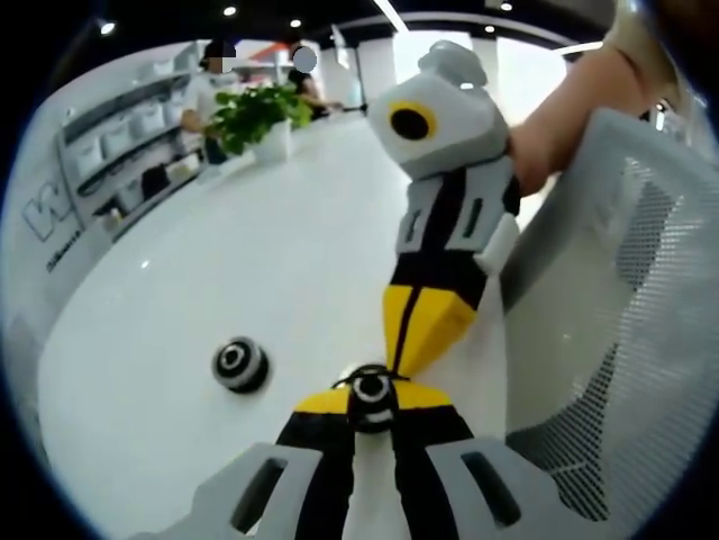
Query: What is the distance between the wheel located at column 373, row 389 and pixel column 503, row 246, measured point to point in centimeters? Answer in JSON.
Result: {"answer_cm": 10.2}
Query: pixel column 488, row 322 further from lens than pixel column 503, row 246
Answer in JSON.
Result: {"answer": true}
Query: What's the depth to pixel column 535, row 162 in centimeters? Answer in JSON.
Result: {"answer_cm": 12.7}
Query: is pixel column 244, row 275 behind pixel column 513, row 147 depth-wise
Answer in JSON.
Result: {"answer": true}
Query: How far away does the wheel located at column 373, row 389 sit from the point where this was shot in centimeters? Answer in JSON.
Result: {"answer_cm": 12.2}
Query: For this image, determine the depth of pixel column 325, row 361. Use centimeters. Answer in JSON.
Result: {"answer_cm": 15.8}
